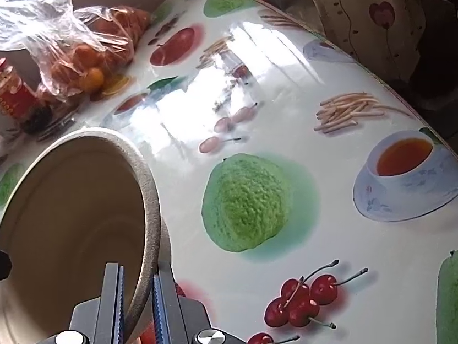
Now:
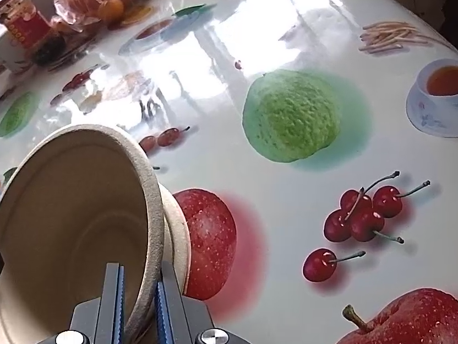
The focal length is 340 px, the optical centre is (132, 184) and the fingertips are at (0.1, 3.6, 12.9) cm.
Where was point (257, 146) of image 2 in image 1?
[213, 235]
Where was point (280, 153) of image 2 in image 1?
[232, 243]
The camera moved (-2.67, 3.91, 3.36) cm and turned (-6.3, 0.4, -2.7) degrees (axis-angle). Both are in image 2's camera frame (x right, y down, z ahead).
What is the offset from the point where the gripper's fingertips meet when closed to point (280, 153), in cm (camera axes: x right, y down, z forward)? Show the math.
In image 1: (232, 243)
Lens distortion: too large to triangulate
Estimated depth ≈ 20.3 cm
Right of the camera ≈ 9.5 cm
Down from the camera ≈ -2.0 cm
Offset = (right, down, depth) − fingertips = (9.5, -2.0, 20.3) − (0.1, 3.6, 12.9) = (9.4, -5.6, 7.4) cm
If I closed now, would that point be between the fingertips? no
